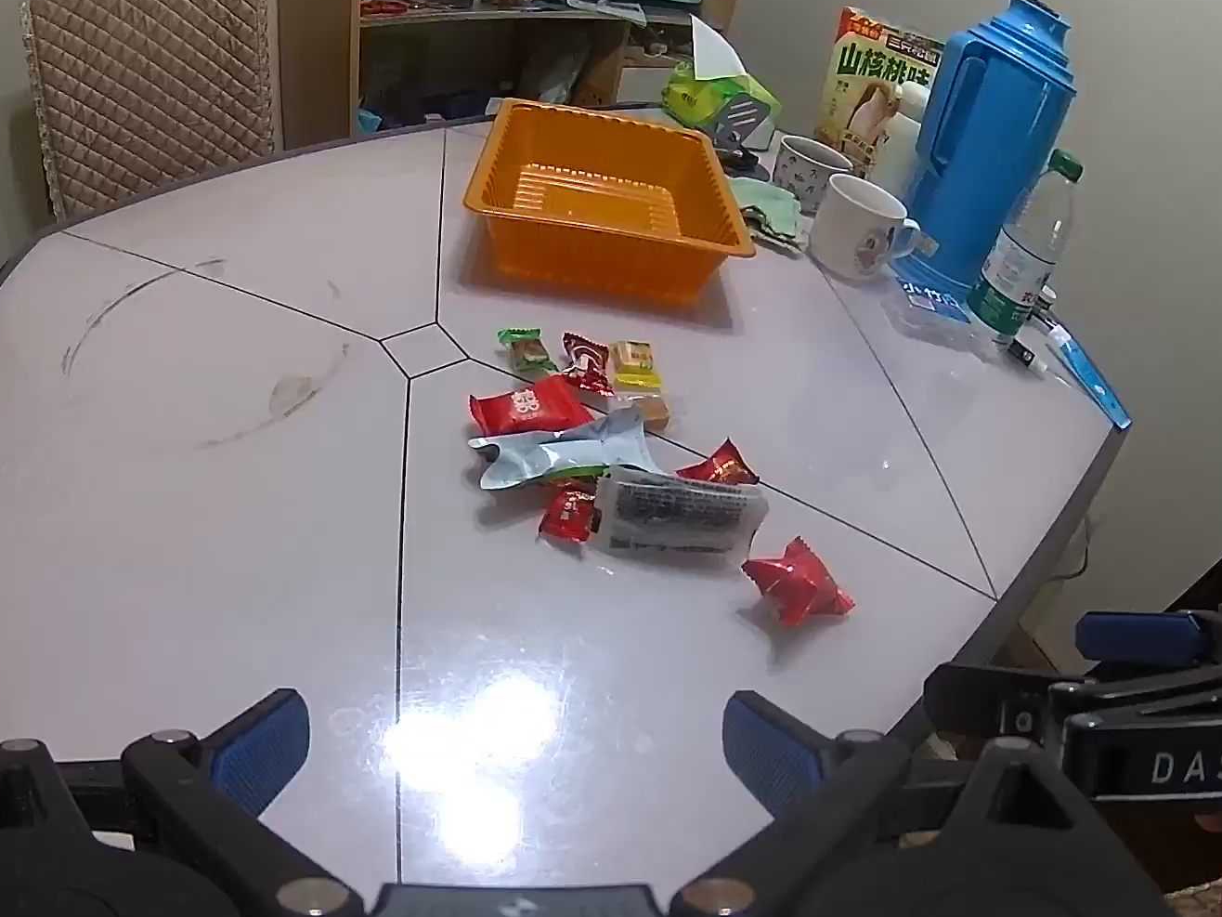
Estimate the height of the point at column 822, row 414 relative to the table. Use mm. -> 0
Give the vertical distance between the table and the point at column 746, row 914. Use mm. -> 233
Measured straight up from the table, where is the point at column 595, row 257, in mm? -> 31
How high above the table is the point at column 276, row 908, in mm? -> 227
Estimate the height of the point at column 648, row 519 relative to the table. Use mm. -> 29
